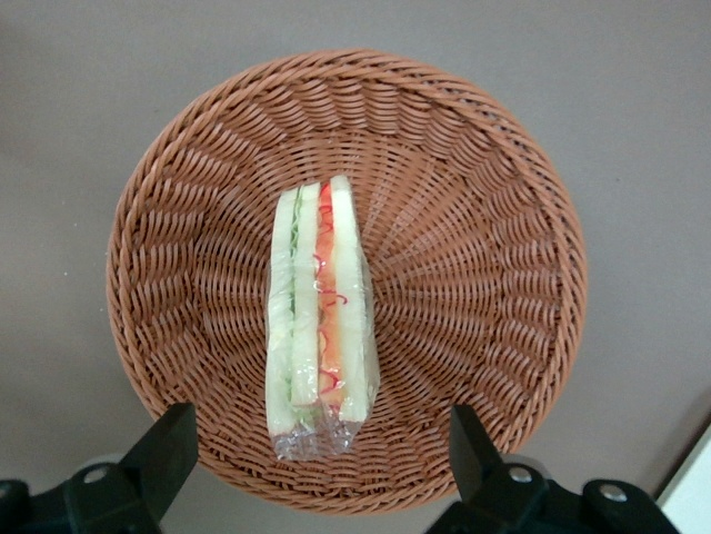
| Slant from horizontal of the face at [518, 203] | 67 degrees |
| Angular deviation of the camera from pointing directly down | 11 degrees |
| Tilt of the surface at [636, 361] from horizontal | 0 degrees |
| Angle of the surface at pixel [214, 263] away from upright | 89 degrees |
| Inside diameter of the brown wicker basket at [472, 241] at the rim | 27.1 centimetres |
